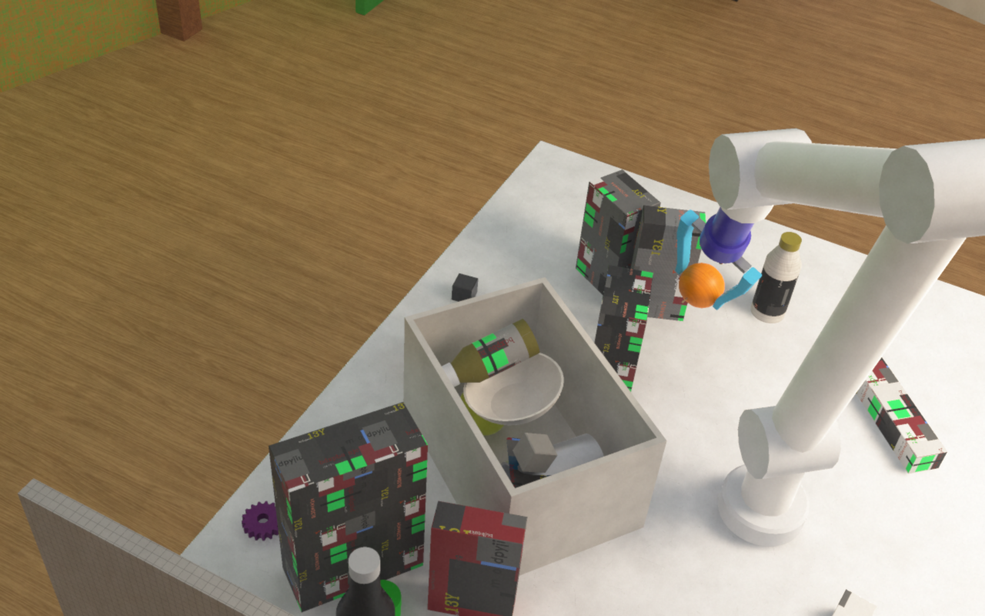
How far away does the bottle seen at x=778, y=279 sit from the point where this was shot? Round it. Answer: 5 feet.
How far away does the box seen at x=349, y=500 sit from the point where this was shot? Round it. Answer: 4 feet.
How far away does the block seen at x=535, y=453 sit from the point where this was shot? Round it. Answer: 4 feet.
